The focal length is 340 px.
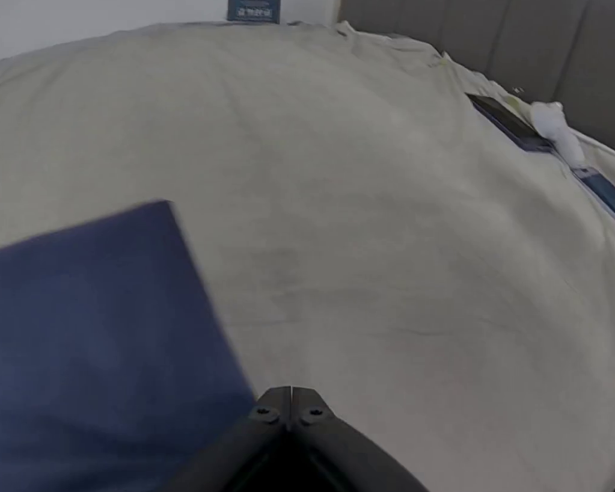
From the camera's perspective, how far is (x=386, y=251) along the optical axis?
0.701 feet

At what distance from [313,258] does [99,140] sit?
22.2 centimetres

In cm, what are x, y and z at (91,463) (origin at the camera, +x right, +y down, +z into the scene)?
(-8.4, 8.7, 9.9)

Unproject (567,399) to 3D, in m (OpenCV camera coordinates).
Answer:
(0.153, 0.090, 0.150)

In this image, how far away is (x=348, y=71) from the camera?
19.43 inches

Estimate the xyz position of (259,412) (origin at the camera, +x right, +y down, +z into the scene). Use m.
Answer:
(-0.014, 0.048, 0.091)

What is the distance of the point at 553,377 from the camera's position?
6.32 inches

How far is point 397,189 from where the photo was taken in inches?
10.64

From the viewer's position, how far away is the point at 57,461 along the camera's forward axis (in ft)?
0.307

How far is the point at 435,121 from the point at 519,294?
269mm

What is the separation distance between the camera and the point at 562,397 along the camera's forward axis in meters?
0.151

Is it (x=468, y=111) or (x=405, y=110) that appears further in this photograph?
(x=468, y=111)

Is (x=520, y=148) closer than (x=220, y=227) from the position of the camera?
No

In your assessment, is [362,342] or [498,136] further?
[498,136]

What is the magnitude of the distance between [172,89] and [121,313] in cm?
31.8

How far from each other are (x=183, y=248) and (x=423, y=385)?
14.5cm

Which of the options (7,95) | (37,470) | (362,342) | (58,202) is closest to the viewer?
(37,470)

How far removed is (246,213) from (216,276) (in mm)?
56

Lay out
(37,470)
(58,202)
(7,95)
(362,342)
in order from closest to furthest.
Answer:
(37,470) < (362,342) < (58,202) < (7,95)

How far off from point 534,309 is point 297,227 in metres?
0.171

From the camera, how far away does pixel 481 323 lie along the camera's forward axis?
18.3 cm

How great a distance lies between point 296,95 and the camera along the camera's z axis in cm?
38.6

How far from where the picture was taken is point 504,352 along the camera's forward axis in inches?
6.68
